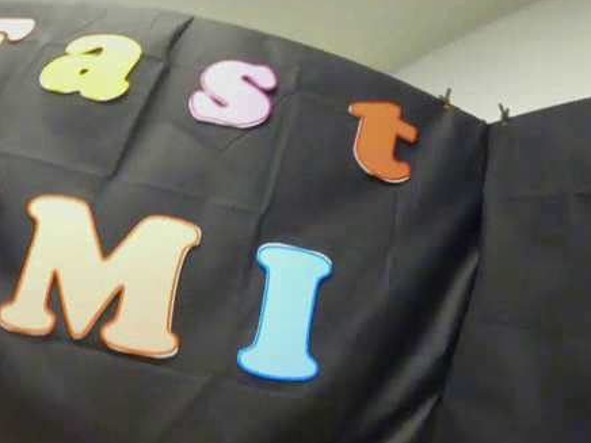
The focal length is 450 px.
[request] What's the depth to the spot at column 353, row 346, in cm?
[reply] Around 82.3 centimetres.
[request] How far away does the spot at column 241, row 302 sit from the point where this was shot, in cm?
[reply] That's 77.7 centimetres.
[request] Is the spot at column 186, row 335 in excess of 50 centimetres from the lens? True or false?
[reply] True.
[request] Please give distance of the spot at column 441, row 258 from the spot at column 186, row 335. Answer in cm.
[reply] Around 60.1 centimetres.
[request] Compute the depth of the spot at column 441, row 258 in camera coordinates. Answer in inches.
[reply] Roughly 37.9 inches.
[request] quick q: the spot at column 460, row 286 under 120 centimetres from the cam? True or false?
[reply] True.
